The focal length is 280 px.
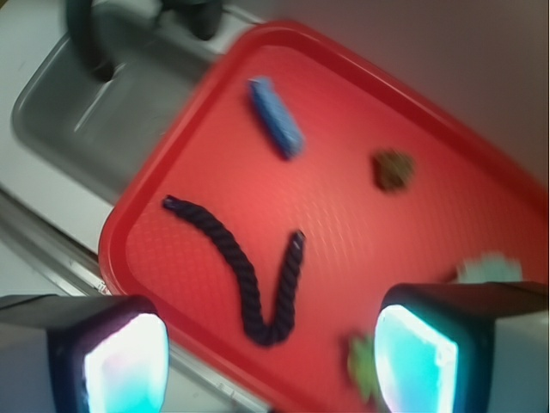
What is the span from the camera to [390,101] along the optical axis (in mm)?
294

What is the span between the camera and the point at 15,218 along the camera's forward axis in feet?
0.882

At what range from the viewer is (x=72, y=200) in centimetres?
27.4

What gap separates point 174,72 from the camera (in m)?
0.295

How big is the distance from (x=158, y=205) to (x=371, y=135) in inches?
9.01

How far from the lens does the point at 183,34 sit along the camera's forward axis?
0.294 metres

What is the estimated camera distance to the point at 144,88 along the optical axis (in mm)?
292

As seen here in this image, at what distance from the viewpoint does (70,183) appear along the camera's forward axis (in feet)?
0.905

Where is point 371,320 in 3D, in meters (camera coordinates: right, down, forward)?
(0.109, 0.108, 0.274)

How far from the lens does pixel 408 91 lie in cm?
28.7

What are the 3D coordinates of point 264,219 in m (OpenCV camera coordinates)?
(0.003, 0.009, 0.279)

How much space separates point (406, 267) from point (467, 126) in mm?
166

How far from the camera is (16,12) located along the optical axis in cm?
28.9

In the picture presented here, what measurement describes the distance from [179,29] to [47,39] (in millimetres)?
151

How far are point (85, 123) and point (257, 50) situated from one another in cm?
19.5

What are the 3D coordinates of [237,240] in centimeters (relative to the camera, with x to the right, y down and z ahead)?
(-2.3, 2.9, 27.4)

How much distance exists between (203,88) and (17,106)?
0.672 feet

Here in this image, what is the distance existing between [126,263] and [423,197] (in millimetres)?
305
